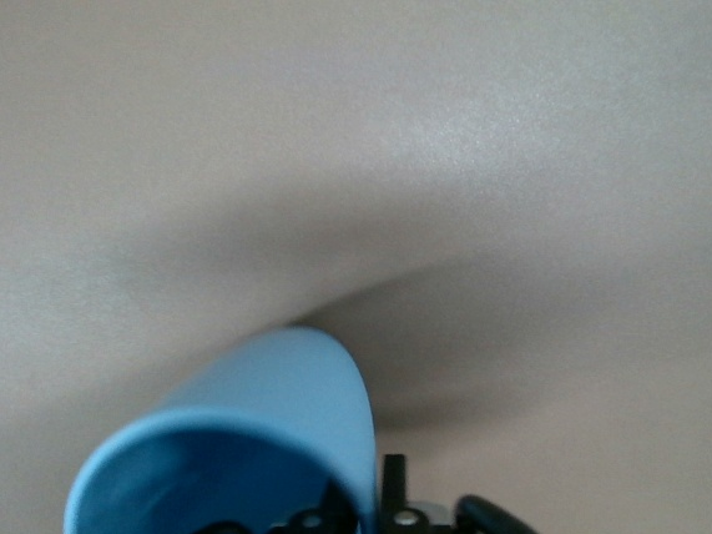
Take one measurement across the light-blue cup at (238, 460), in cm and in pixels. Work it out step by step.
True size ≈ 7.7 cm
Opposite edges: (91, 455), (376, 465)
Size in pixels = √((376 - 91)² + (465 - 455)²) = 285 px
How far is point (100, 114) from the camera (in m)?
0.20
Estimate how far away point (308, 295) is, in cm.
21.4
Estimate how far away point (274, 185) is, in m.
0.20
